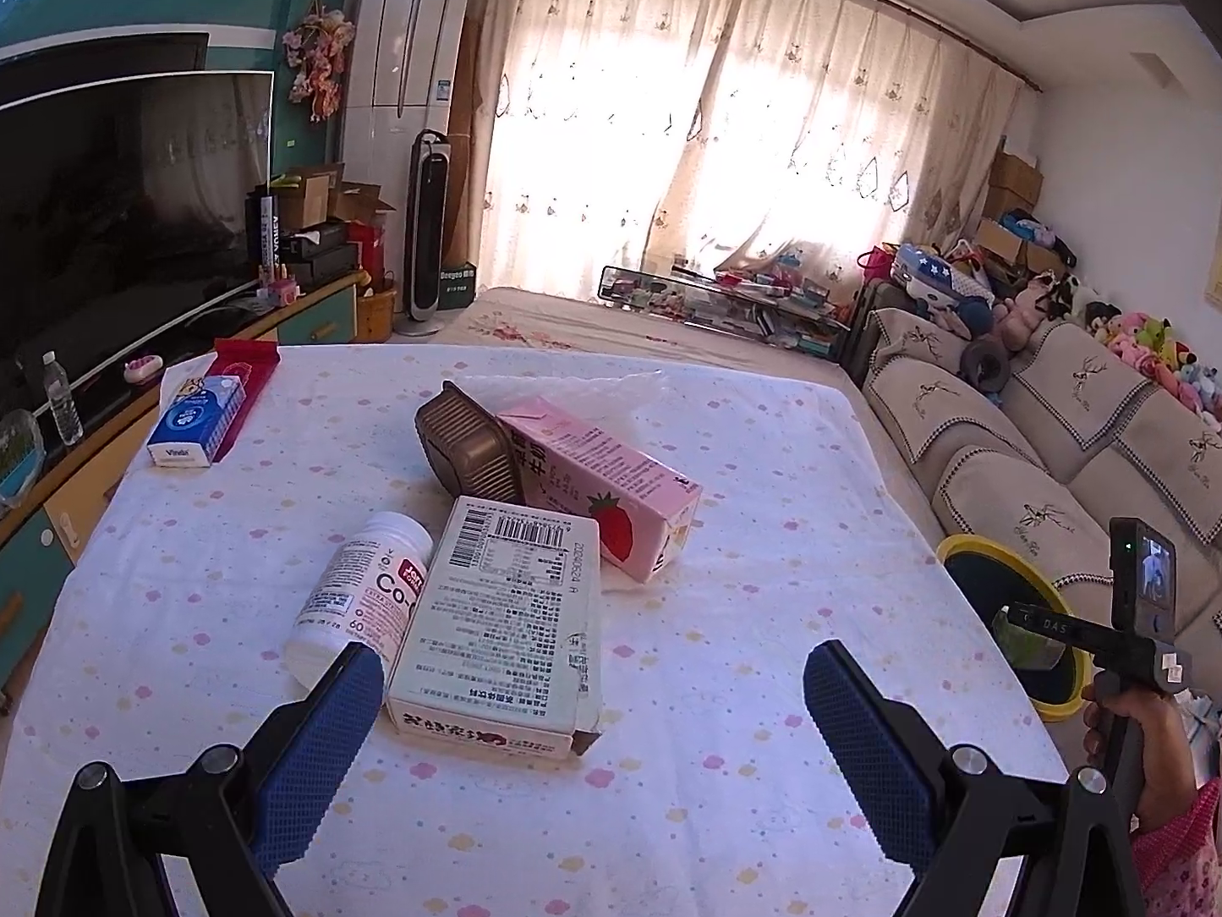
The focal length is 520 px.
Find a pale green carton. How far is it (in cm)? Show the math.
Pixel: (500, 628)
Edge pixels: (412, 611), (600, 646)
Size in the image = √((600 − 412)² + (646 − 611)²) = 191 px
Actual size ≈ 7.8 cm
Distance = focal length × actual size / size in the image = 520 × 7.8 / 191 = 21.2 cm
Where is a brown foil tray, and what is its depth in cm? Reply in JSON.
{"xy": [466, 450], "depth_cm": 25.5}
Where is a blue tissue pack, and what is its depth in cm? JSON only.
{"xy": [195, 420], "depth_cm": 28.0}
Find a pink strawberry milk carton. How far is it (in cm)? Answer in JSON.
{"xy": [601, 484], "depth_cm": 26.1}
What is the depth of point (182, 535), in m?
0.240
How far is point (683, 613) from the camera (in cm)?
26.5
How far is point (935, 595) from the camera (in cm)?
30.4
